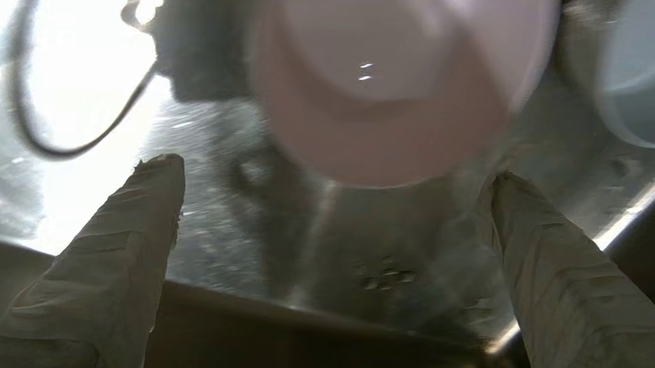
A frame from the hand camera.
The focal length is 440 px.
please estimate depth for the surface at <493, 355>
354 mm

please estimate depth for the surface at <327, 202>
252 mm

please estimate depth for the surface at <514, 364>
348 mm

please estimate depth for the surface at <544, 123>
257 mm

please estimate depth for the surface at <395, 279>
292 mm

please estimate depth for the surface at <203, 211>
235 mm

